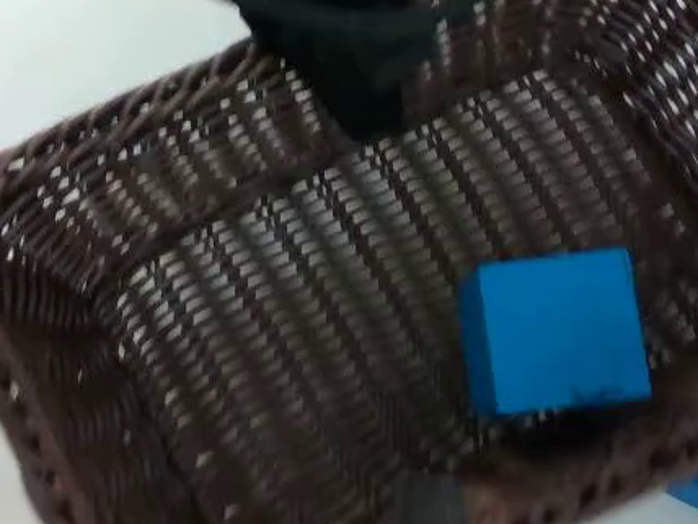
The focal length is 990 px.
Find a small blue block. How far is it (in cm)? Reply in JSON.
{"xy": [552, 325], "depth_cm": 35.5}
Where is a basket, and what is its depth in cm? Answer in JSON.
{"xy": [199, 286], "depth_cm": 42.3}
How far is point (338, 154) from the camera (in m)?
0.443
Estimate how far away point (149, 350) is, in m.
0.413
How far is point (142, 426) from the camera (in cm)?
39.0
